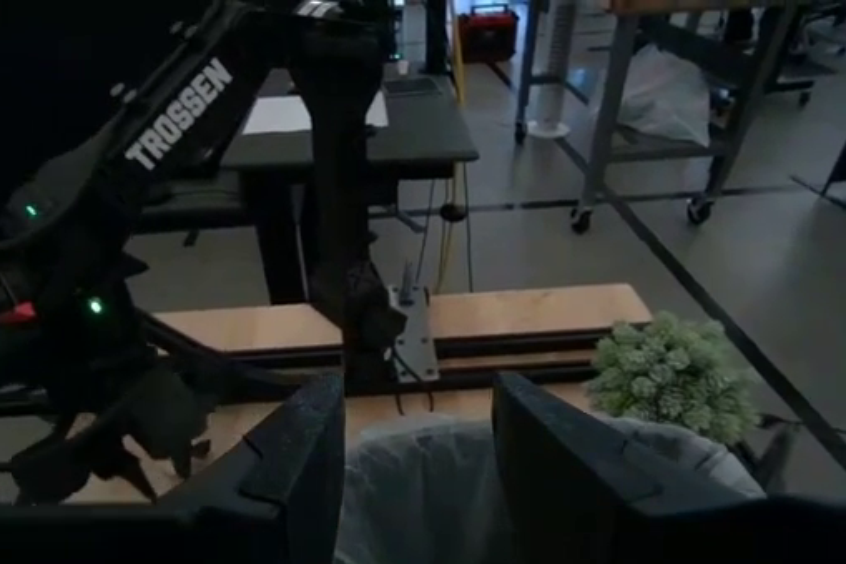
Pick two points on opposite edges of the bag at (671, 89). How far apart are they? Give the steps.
Actual size ≈ 33.1 cm
Opposite edges: (662, 135), (678, 59)
Apparent size = √((678 - 662)² + (135 - 59)²) = 78 px
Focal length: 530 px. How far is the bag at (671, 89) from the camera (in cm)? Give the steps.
Depth = focal length · actual size / apparent size = 530 · 33.1 / 78 = 224.9 cm
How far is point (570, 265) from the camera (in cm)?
226.2
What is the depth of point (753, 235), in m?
2.39
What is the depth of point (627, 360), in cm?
49.4
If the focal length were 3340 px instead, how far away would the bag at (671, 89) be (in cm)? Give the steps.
Depth = focal length · actual size / apparent size = 3340 · 33.1 / 78 = 1417.4 cm
